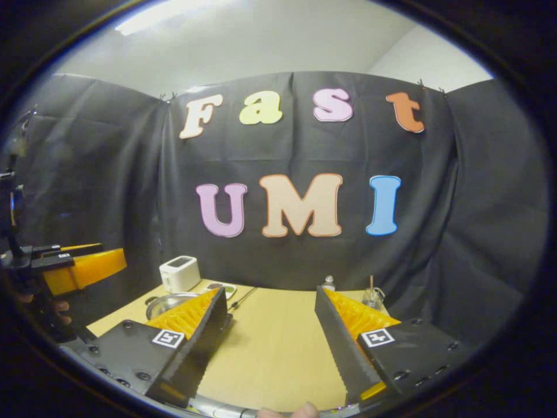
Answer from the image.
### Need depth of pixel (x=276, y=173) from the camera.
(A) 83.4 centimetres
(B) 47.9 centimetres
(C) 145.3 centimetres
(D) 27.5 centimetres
(A) 83.4 centimetres

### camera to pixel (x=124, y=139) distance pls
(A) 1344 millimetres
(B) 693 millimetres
(B) 693 millimetres

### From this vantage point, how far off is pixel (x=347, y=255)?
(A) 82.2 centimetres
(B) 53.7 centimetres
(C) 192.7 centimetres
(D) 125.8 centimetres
(A) 82.2 centimetres

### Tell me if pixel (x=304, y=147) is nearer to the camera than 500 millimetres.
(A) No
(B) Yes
(A) No

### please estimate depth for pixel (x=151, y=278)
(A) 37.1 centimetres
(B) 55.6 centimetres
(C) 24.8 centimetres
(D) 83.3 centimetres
(D) 83.3 centimetres

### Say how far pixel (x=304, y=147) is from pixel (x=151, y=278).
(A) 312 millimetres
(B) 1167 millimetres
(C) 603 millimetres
(B) 1167 millimetres

